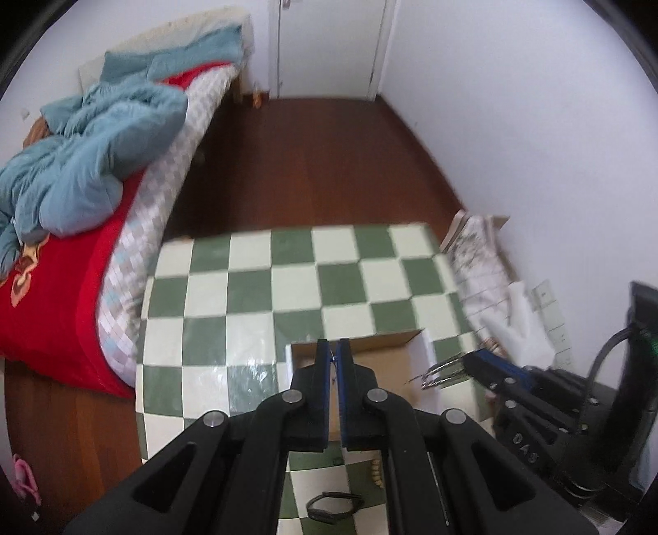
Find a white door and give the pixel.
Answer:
(329, 45)

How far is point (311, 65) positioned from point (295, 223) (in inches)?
61.18

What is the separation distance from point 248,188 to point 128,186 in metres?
0.734

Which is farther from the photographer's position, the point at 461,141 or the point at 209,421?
the point at 461,141

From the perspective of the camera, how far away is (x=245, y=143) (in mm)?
1330

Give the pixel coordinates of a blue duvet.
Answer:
(82, 165)

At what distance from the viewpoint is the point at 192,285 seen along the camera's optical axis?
0.383 metres

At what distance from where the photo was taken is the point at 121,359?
12.43 inches

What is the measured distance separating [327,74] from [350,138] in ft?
2.724

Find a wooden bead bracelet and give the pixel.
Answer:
[376,473]

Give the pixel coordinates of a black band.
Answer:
[333,508]

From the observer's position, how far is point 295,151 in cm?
130.8

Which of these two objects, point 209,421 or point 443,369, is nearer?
point 209,421

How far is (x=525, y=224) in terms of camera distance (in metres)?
0.731

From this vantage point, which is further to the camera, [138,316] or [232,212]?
[232,212]

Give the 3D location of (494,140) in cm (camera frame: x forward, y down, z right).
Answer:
(78.3, -58.7, 69.6)

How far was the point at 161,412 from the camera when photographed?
0.276 m

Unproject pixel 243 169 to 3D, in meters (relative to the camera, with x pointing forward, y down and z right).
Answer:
(1.198, -0.584, -0.468)

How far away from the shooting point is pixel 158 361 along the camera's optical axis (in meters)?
0.313

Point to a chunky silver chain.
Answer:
(440, 373)

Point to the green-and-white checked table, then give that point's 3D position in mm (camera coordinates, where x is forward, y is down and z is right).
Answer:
(288, 280), at (406, 2, -69)

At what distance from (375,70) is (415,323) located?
220.8 centimetres

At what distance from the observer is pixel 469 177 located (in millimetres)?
1018
